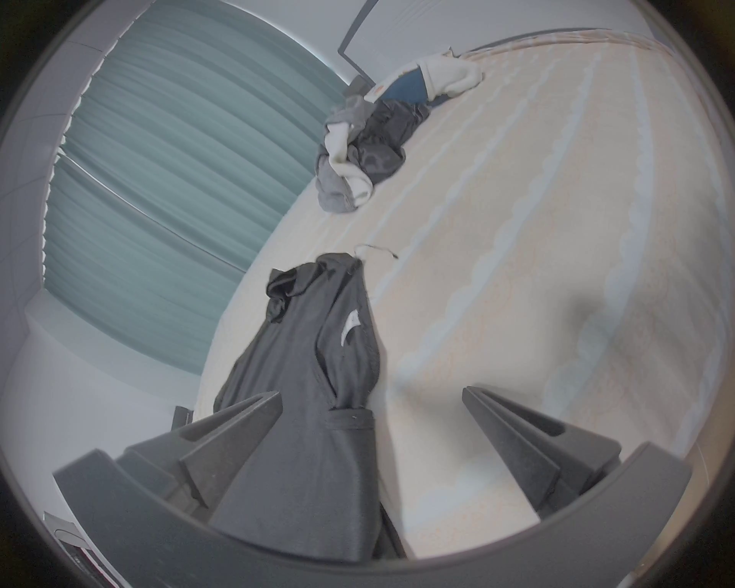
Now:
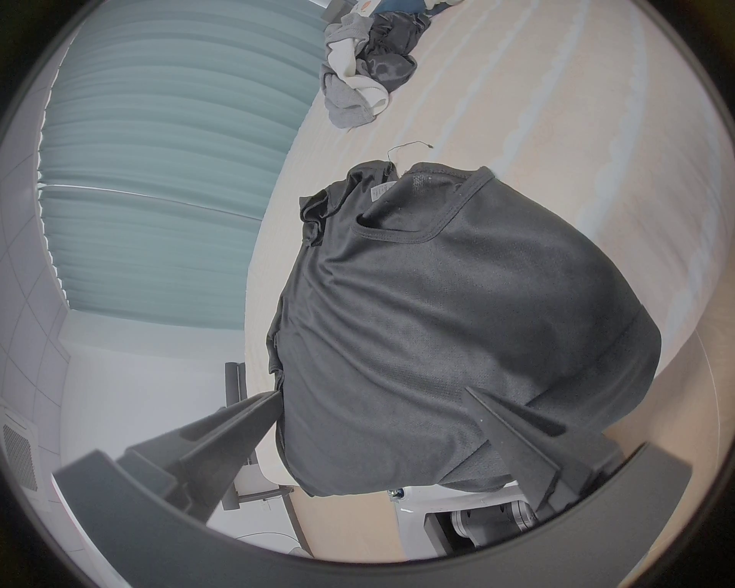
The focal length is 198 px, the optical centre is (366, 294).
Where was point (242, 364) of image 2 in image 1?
[192, 413]
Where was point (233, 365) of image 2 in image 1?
[183, 410]
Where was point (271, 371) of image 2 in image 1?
hidden
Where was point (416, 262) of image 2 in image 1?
[356, 391]
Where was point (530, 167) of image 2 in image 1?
[496, 304]
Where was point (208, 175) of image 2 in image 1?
[206, 215]
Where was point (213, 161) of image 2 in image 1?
[214, 202]
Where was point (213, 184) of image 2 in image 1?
[208, 225]
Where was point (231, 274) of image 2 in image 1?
[203, 317]
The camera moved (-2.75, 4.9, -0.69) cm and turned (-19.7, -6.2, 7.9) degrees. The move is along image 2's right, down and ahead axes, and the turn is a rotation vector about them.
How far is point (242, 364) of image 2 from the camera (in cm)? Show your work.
Match in image 1: (192, 413)
Lens distortion: too large to triangulate
Depth by eye ≈ 216.8 cm
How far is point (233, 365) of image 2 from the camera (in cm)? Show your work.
Match in image 1: (183, 410)
Lens distortion: too large to triangulate
Depth by eye ≈ 210.4 cm
